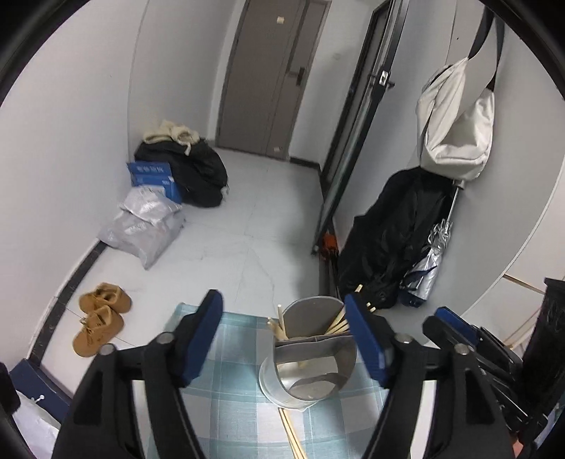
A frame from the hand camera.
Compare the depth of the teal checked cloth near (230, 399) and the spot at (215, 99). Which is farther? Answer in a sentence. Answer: Out of the teal checked cloth near (230, 399) and the spot at (215, 99), the one further from the camera is the spot at (215, 99).
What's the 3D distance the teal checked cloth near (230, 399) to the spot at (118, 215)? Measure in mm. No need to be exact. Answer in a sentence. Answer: The direct distance between the teal checked cloth near (230, 399) and the spot at (118, 215) works out to 1126 mm.
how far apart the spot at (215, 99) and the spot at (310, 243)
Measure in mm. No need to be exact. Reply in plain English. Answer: Straight-line distance, the spot at (215, 99) to the spot at (310, 243): 1879 mm.
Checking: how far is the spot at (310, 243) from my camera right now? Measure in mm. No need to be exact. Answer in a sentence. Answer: The distance from the camera to the spot at (310, 243) is 1325 mm.
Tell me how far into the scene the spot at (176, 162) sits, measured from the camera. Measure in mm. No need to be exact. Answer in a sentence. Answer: The spot at (176, 162) sits 1001 mm from the camera.
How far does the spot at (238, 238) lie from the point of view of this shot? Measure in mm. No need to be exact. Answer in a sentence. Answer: The picture puts the spot at (238, 238) at a depth of 1214 mm.
